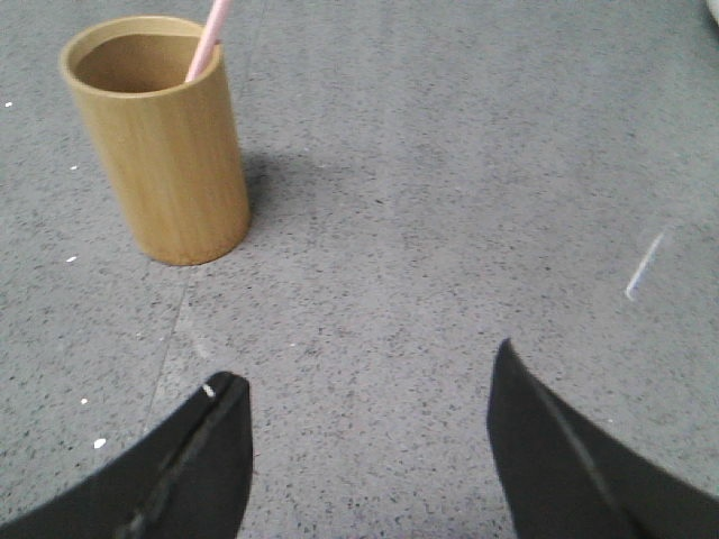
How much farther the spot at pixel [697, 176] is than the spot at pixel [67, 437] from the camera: 5.7 in.
